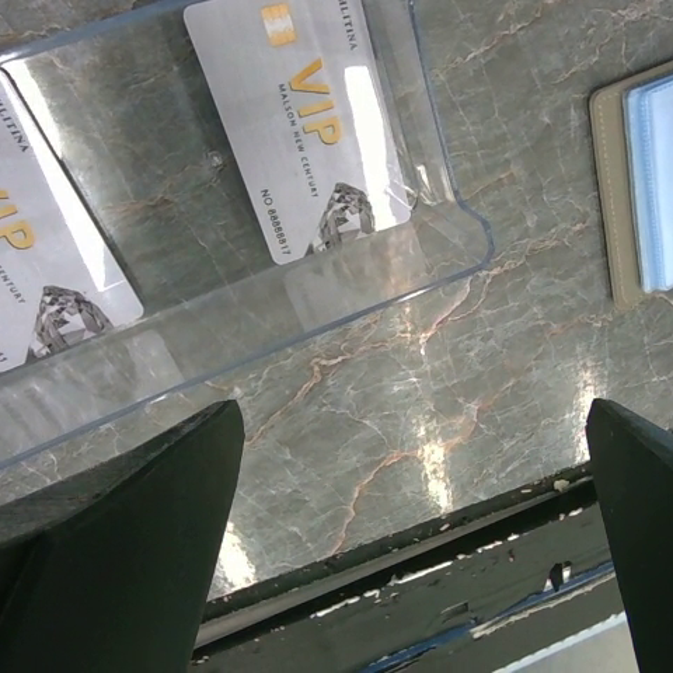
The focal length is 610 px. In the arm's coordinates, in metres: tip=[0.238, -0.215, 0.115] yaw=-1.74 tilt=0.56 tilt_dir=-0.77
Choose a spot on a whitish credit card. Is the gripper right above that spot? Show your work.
Whitish credit card: pixel (286, 56)
Going straight down, the gripper lands at: (324, 279)
Error right in the image ≈ -0.011 m
Error up in the image ≈ 0.080 m
Image right, in the arm's axes = (cos(yaw), sin(yaw)) = (cos(-1.74), sin(-1.74)) = (-0.168, -0.986)
Image up, in the arm's axes = (-sin(yaw), cos(yaw)) = (0.986, -0.168)
Move = error right * image right + error up * image up = -0.011 * (-0.168, -0.986) + 0.080 * (0.986, -0.168) = (0.081, -0.003) m
Target = tip + move = (0.238, -0.215) + (0.081, -0.003) = (0.319, -0.218) m
Distance to move = sqrt(0.081^2 + (-0.003)^2) = 0.081 m
Lined up (within 0.02 m)? 0.081 >= 0.02, so no
